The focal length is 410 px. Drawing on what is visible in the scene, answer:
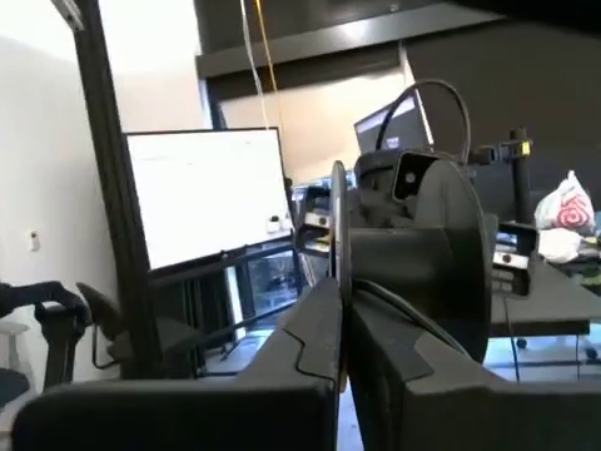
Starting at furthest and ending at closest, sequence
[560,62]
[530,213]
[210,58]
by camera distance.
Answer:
1. [210,58]
2. [560,62]
3. [530,213]

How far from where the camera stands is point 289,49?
128.69 inches

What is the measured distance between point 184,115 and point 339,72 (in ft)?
4.296

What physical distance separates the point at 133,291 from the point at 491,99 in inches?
123.19

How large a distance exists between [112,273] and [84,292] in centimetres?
124.0

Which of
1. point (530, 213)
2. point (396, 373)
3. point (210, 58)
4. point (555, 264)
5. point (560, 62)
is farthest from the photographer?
point (210, 58)

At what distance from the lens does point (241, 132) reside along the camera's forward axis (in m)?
2.987

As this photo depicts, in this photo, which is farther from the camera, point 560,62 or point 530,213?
point 560,62

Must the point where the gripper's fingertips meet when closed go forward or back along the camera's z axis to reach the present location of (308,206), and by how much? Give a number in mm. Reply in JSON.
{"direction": "forward", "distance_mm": 212}

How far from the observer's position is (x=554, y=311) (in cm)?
83.1

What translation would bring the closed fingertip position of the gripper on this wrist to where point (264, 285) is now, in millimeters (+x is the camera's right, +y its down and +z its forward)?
(-312, 484, 3315)

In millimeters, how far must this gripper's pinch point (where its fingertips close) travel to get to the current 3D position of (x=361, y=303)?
21

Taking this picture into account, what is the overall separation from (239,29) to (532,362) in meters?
3.269

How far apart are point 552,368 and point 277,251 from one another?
6.566 ft

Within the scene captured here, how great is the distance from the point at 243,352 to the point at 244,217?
110.5 cm

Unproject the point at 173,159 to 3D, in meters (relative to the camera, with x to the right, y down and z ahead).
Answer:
(-0.842, -0.436, 2.682)

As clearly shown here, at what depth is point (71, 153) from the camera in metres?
2.854

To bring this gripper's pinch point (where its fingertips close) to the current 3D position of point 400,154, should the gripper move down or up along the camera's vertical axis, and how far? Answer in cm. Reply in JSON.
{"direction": "up", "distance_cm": 8.0}

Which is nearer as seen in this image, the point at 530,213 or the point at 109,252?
the point at 530,213

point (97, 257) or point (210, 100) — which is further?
point (210, 100)

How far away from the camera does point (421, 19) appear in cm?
303.8

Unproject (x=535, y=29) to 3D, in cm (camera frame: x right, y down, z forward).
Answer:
(170.6, -142.5, 290.3)

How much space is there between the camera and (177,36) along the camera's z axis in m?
3.283

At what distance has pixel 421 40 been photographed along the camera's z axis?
3.082 m

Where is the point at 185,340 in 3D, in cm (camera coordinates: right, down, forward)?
(-57.2, 57.2, 201.6)

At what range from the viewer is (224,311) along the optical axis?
3.116 m

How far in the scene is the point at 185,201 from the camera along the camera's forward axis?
2740mm
